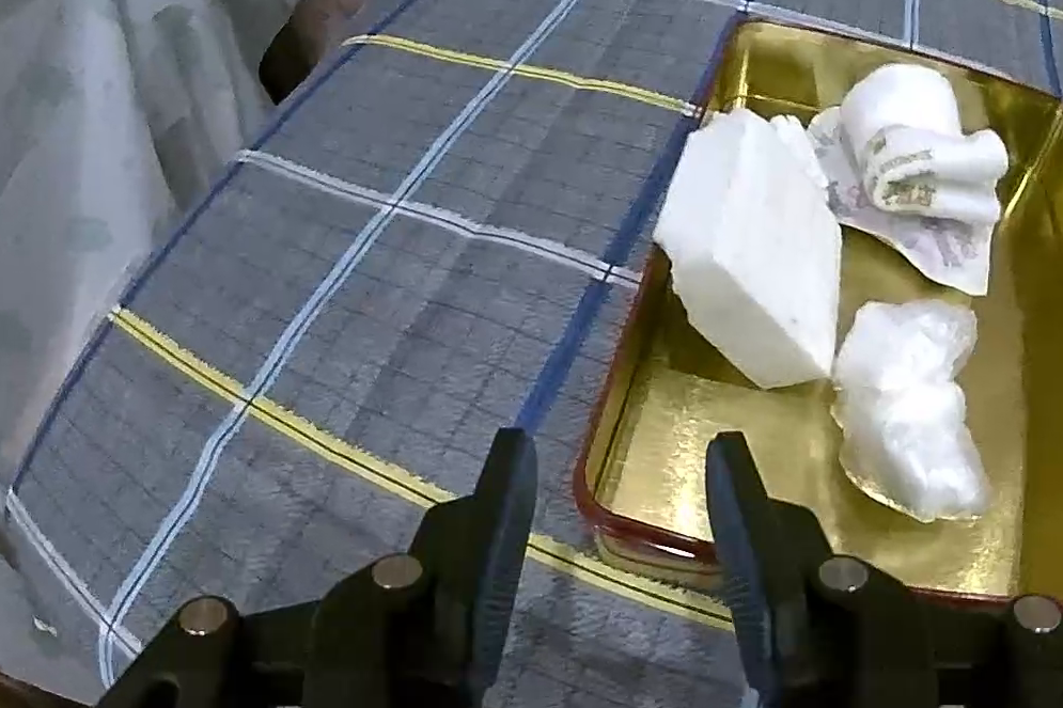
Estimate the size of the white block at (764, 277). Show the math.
Actual size ≈ 9.0 cm
Opposite edges: (701, 129), (809, 380)
Apparent size = √((809 − 701)² + (380 − 129)²) = 273 px
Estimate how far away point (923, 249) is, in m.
0.246
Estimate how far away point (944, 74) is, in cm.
27.1
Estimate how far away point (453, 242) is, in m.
0.268
